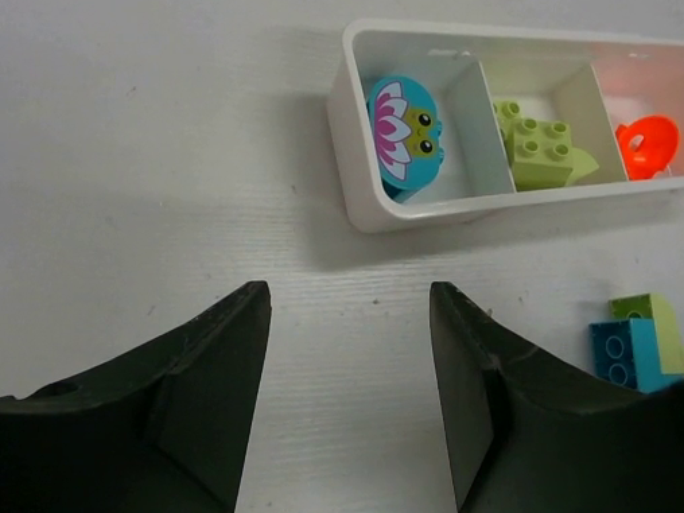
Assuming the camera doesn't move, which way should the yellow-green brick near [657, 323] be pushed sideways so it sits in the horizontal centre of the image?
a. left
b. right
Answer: a. left
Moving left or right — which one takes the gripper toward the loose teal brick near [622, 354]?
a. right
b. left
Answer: a. right
